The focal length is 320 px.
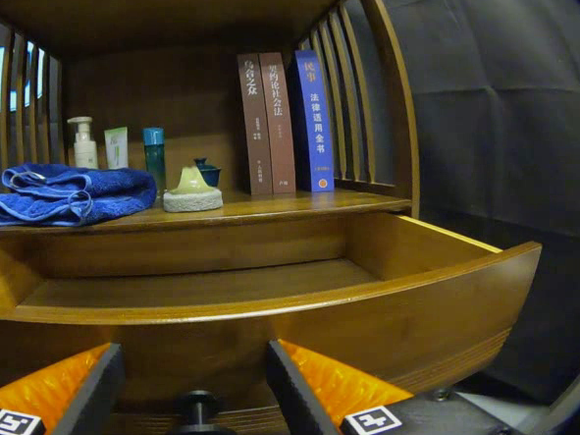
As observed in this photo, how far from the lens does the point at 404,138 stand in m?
0.370

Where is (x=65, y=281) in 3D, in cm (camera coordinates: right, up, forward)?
(-31.5, -11.0, 37.0)

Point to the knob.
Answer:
[199, 429]

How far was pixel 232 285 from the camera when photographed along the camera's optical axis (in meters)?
0.403

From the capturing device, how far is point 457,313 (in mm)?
186

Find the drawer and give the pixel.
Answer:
(198, 311)

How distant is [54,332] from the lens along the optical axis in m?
0.112

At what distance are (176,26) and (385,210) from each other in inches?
19.70

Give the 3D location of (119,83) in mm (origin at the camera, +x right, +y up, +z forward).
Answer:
(-337, 329, 549)

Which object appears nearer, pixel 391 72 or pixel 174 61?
pixel 391 72

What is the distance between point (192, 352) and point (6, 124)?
17.35 inches

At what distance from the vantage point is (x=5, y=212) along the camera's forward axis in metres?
0.267

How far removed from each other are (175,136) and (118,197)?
0.311 meters

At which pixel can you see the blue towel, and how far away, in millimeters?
(71, 194), 279 millimeters

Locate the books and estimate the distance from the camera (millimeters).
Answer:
[285, 123], 492 millimeters

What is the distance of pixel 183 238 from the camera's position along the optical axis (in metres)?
0.420

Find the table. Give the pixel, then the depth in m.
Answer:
[306, 205], 0.374 m

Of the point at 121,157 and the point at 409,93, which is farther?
the point at 121,157

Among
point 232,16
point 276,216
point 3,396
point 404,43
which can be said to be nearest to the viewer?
point 3,396

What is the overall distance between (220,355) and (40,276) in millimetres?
387

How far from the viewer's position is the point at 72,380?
8.5 centimetres

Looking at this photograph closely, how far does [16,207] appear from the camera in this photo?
0.266 meters
